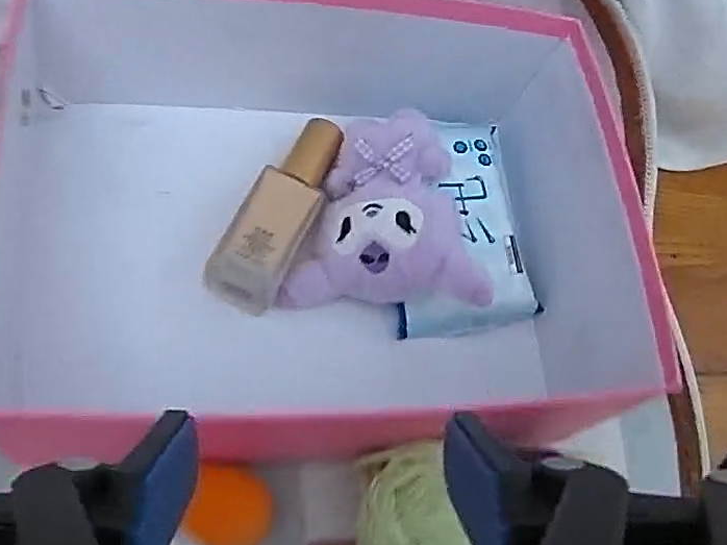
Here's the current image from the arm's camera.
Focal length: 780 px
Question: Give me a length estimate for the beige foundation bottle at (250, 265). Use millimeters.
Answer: Approx. 109 mm.

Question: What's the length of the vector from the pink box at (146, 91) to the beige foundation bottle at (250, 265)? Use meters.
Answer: Approx. 0.121 m.

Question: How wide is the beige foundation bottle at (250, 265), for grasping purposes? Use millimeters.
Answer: Approx. 35 mm.

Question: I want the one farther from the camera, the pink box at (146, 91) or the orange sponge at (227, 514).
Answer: The pink box.

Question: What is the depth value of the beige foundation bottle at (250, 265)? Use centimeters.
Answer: Approx. 36.6 cm.

